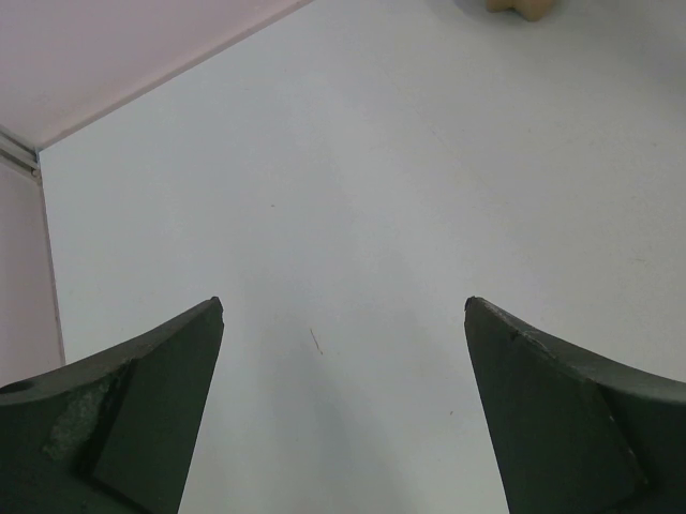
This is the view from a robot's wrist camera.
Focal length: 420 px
**I'm checking: point (390, 273) further than 0.3 m from the camera?**
yes

**Distance from point (640, 422) to point (390, 273)?**
about 0.308 m

**Need depth of point (258, 35) from the camera.**
about 0.512 m

**Tell me the distance from the viewpoint to point (450, 469).**
about 0.307 m

**Give me the range from the camera to point (329, 193).**
about 0.411 m

